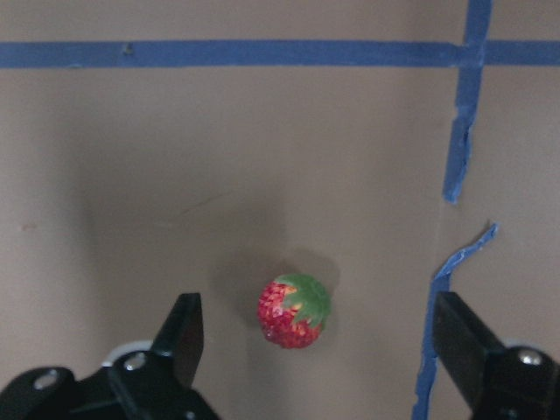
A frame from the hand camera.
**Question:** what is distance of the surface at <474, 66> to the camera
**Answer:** 6.5 in

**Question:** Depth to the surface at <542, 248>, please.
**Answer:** 7.6 in

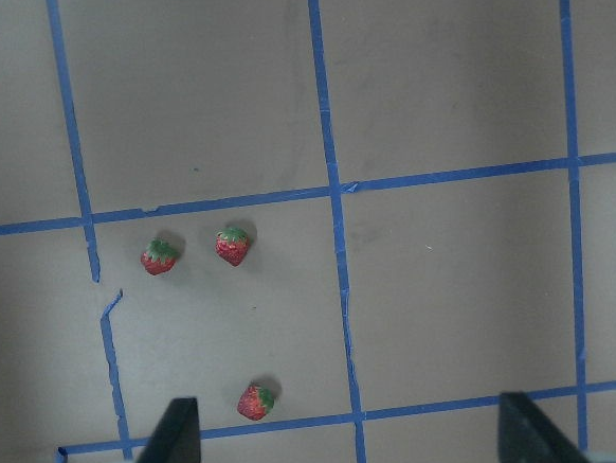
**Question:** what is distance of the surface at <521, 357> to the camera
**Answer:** 20.0 in

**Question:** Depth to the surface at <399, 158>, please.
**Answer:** 18.8 in

